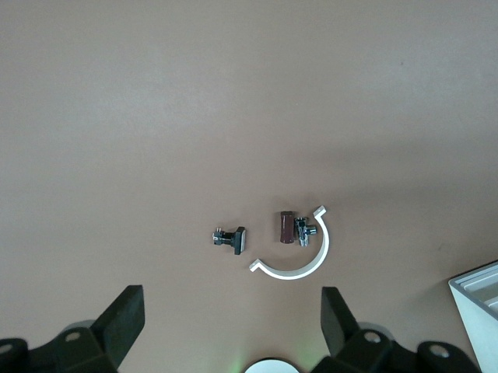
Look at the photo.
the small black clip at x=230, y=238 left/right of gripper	Left
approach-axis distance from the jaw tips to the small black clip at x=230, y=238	442 millimetres
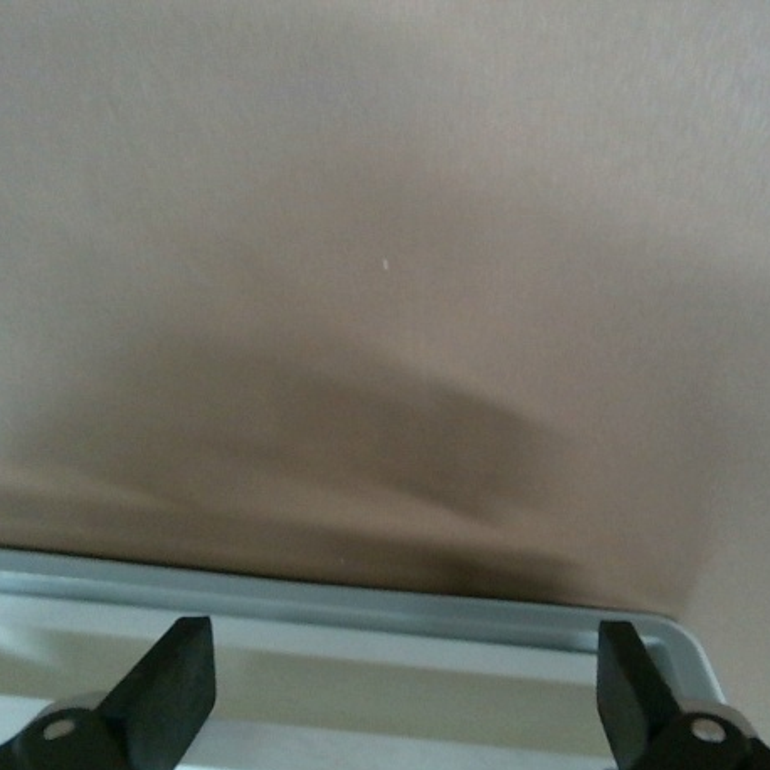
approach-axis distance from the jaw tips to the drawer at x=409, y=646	51 millimetres
